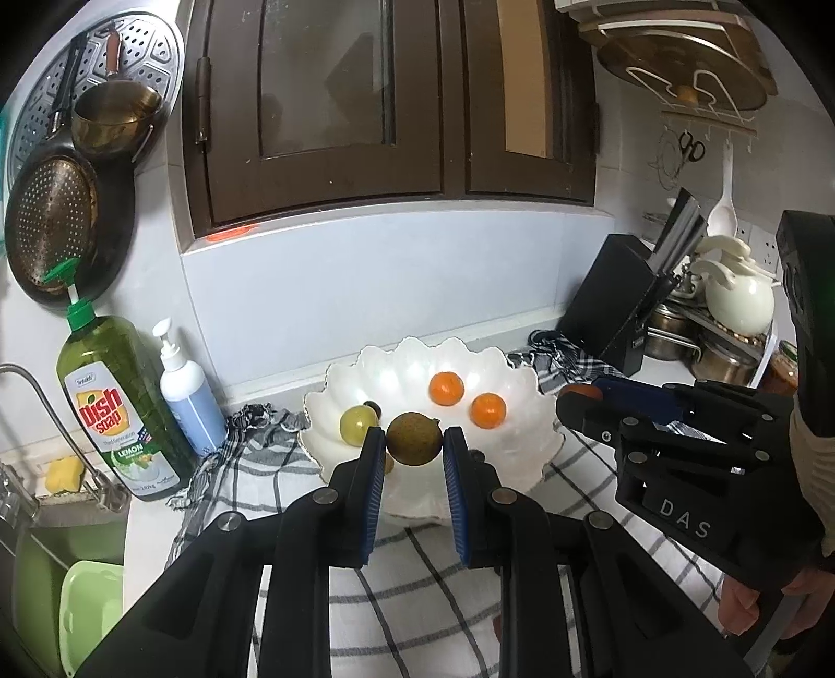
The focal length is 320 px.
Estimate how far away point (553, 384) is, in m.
0.474
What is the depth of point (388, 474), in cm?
33.4
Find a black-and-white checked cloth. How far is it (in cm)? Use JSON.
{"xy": [413, 613], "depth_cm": 20.8}
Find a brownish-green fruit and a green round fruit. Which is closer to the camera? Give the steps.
Brownish-green fruit: at (413, 436), depth ≈ 12.0 cm
Green round fruit: at (358, 418), depth ≈ 35.2 cm
Depths: 12.0 < 35.2
Answer: brownish-green fruit
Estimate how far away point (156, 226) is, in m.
0.251
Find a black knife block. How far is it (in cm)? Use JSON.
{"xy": [601, 321], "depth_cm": 47.2}
